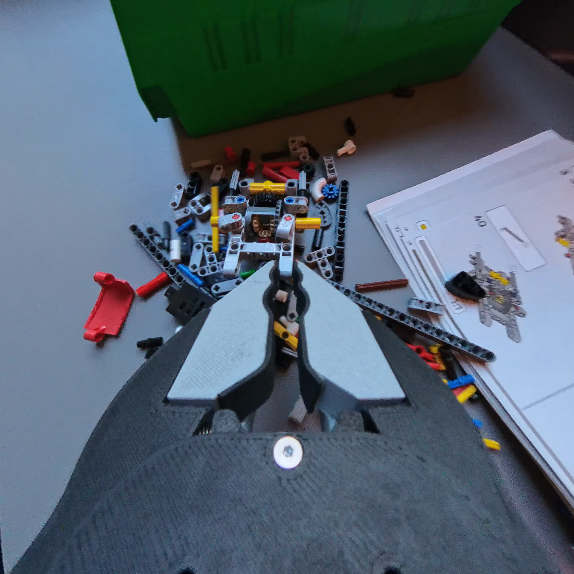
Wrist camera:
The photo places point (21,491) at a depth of 14.8 centimeters.
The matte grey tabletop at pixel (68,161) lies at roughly 20.7 centimeters from the camera.
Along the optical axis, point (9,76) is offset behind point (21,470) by 8.0 centimeters.
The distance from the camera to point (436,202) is 19.8 centimeters.
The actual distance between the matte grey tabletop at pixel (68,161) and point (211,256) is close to 15.9 centimeters.
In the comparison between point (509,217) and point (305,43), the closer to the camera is point (305,43).
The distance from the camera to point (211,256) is 18.1 centimeters.
